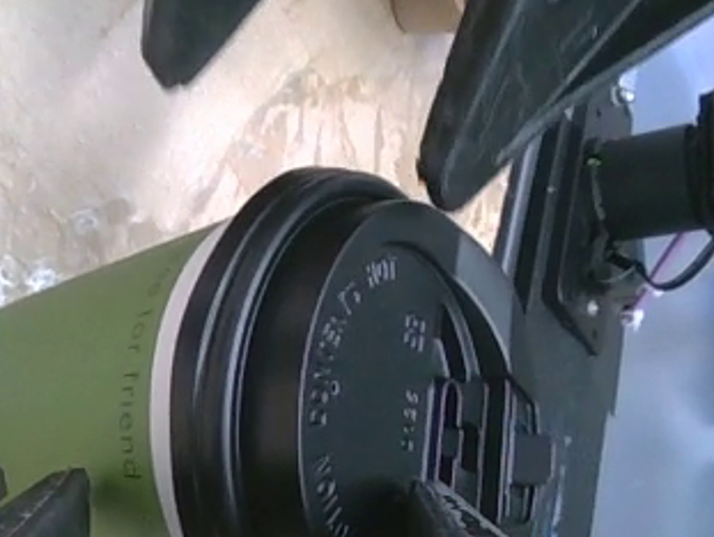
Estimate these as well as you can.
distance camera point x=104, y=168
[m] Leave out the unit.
0.258
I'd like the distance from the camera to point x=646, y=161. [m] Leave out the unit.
0.536
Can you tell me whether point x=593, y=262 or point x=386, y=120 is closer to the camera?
point x=386, y=120
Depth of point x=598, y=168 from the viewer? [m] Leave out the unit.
0.552
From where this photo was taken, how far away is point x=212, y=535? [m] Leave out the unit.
0.124
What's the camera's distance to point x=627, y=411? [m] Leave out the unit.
0.588
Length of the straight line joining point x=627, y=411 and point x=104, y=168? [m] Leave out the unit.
0.432
